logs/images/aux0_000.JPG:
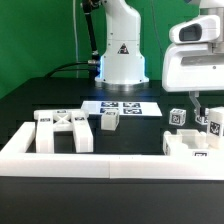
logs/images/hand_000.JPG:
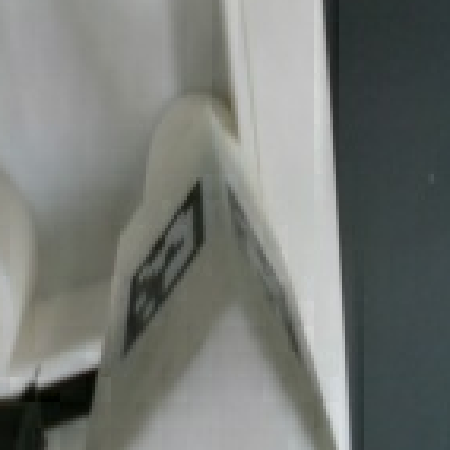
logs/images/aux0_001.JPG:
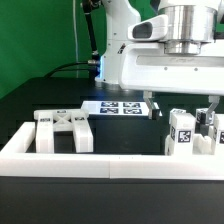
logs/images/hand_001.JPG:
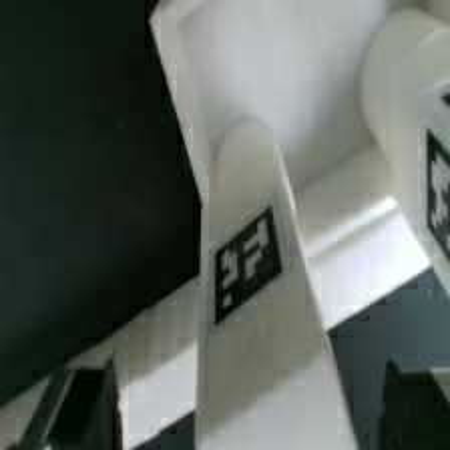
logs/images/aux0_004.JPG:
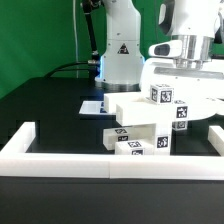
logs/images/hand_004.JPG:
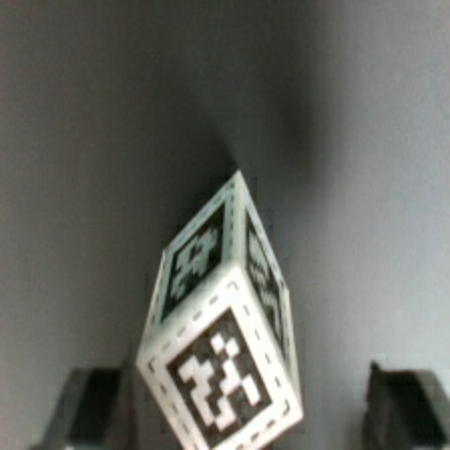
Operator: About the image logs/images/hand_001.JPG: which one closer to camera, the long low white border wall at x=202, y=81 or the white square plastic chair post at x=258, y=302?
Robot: the white square plastic chair post
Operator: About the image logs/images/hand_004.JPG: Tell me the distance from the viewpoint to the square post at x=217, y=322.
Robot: 0.075 m
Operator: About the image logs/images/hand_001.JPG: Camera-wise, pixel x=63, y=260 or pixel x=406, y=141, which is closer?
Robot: pixel x=406, y=141
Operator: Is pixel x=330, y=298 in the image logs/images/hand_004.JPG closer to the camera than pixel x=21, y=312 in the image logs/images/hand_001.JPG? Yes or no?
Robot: yes
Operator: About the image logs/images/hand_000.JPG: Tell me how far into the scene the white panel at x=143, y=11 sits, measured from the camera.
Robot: 0.150 m
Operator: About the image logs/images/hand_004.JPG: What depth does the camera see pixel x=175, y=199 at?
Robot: 0.100 m
